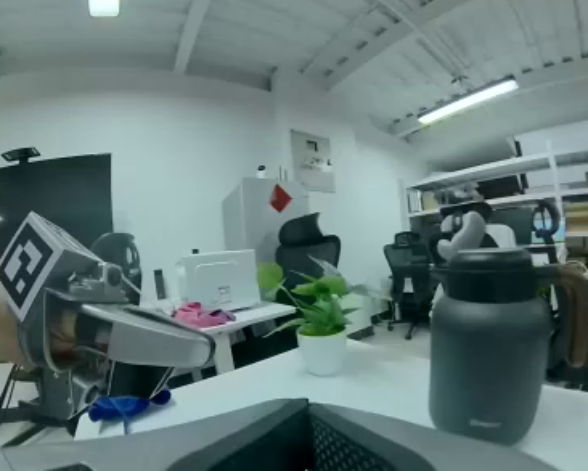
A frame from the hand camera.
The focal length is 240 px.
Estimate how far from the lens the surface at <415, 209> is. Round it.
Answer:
11 feet
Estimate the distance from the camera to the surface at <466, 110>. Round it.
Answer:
10 feet
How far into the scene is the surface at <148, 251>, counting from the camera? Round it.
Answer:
6 feet
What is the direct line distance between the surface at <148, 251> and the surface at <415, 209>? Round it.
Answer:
11 feet
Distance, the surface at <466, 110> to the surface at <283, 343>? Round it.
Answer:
13 feet
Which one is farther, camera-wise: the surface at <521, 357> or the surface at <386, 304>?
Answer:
the surface at <386, 304>
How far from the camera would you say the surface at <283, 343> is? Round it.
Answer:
4 feet
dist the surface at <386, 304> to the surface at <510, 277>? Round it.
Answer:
10 feet
